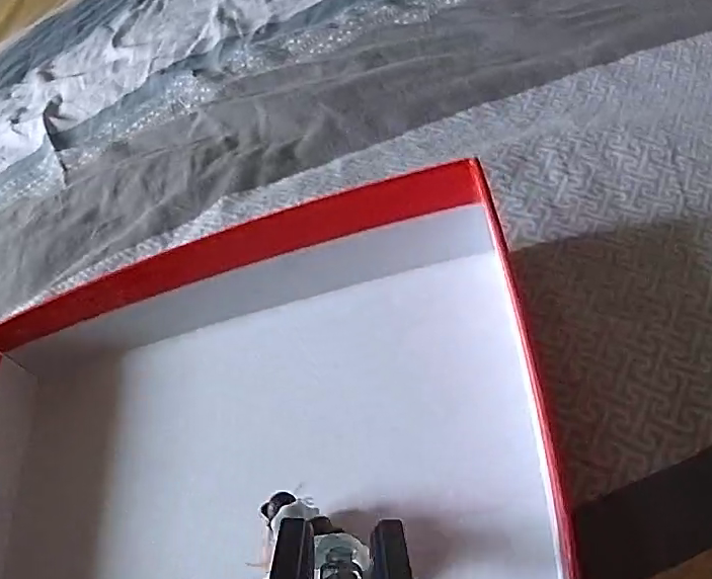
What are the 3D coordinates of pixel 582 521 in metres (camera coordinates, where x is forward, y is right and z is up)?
(0.136, 0.055, -0.054)

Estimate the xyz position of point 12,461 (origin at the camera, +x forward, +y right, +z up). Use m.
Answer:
(0.217, -0.138, -0.065)

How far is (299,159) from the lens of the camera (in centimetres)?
28.0

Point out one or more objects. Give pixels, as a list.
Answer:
- beaded bracelet (337,570)

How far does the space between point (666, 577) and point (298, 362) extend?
0.128 m

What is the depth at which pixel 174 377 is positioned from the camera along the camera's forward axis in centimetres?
21.5

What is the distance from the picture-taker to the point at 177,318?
0.219 metres

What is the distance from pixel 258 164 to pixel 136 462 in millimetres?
151

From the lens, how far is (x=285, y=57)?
39.4cm

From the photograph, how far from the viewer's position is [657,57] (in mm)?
251

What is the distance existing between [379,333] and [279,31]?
0.327 meters

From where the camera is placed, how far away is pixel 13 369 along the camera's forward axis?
232mm

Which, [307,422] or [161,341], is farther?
[161,341]

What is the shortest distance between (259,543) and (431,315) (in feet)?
0.281

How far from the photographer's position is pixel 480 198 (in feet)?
0.587

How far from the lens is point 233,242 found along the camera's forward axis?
196 millimetres

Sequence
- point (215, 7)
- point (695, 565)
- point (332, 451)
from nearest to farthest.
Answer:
point (695, 565) → point (332, 451) → point (215, 7)

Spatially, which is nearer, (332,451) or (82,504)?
(332,451)
